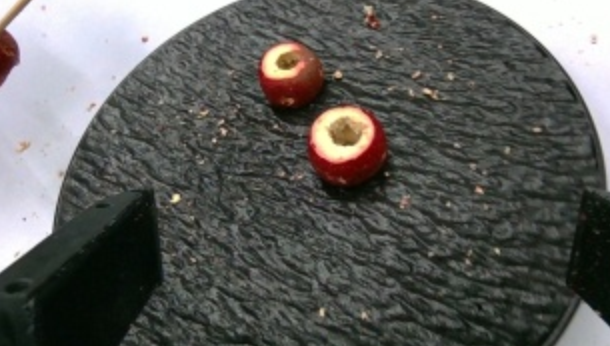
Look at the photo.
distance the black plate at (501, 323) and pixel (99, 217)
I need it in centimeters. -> approx 11.1 centimeters
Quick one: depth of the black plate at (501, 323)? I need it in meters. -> 0.125 meters or so.
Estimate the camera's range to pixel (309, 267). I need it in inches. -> Looks like 6.2 inches.
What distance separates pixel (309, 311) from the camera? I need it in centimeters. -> Around 14.8 centimeters.
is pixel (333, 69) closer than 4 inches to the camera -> No.
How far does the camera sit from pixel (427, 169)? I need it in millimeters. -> The camera is 167 millimeters from pixel (427, 169).
